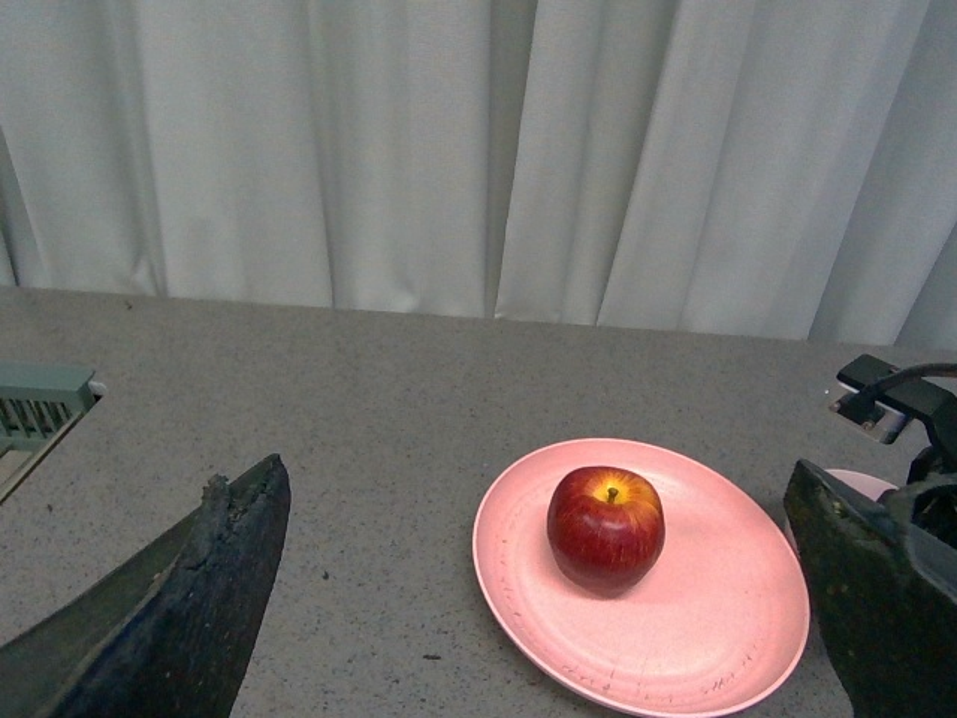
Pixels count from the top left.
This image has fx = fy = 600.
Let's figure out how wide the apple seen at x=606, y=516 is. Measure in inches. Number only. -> 2.9
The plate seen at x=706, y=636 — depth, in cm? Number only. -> 38.4
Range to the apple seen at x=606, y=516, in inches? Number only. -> 14.8
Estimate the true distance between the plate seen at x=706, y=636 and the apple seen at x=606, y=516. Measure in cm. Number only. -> 10.6
